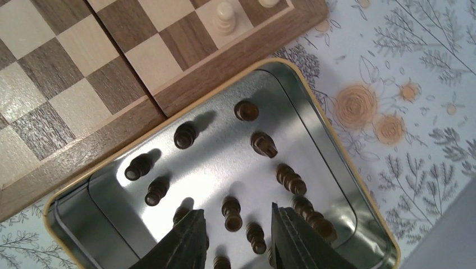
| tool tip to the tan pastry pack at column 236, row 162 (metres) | Not visible. |
| the square brown-checked wooden chessboard at column 67, row 84 L-R distance from jaws (metres) | left by 0.121 |
